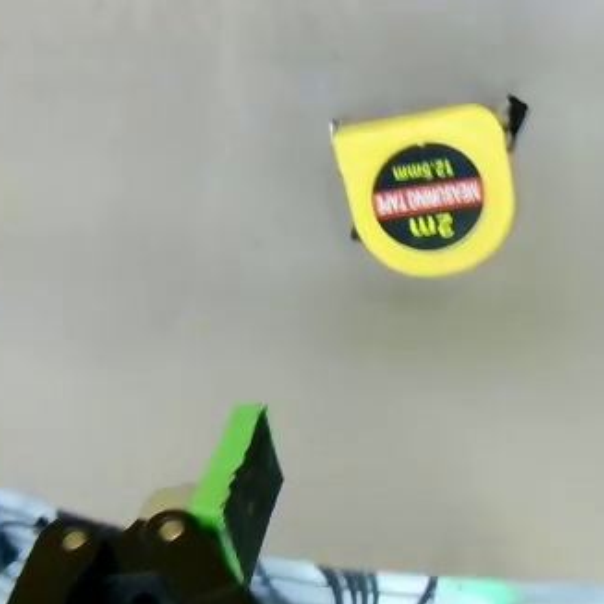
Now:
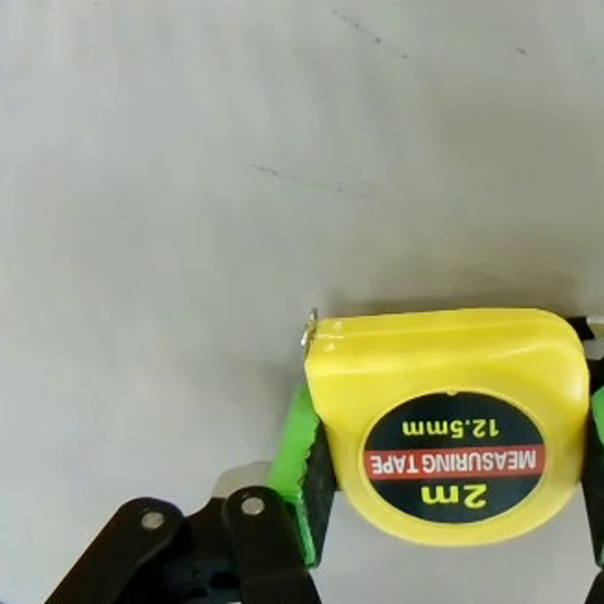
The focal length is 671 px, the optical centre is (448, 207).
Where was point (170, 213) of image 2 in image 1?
[225, 96]
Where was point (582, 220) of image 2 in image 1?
[471, 47]
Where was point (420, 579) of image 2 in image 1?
[430, 361]
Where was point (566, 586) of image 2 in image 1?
[543, 350]
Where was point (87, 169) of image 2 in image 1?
[169, 80]
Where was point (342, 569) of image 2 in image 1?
[371, 364]
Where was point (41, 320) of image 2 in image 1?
[139, 198]
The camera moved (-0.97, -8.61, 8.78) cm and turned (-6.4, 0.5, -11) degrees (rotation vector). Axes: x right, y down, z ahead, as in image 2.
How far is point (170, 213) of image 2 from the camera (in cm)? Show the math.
Same point in image 1: (225, 96)
Lens distortion: too large to triangulate
Depth by eye ≈ 14.8 cm
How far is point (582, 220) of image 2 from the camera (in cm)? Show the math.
Same point in image 1: (471, 47)
Lens distortion: small
Corrected for the turn = (471, 47) rotated by (6.4, -0.5, 11) degrees = (504, -27)
Parallax in y = -27 - 220 = -247 px
Pixels from centre = -27 - 207 = -234 px
Depth = (focal length × move down - pixels from centre × move ahead) / parallax = (671 × (-8.61) - (-234) × 8.78) / (-247) = (-5777.31 - (-2054.52)) / (-247) = -3722.79 / (-247) = 15.1 cm
